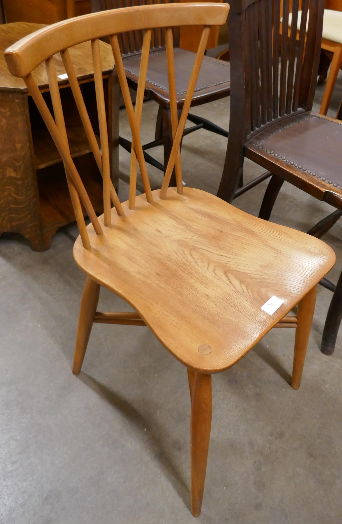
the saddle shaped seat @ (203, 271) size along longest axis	42.1 centimeters
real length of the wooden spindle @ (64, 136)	31.2 centimeters
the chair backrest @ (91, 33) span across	41.9 centimeters
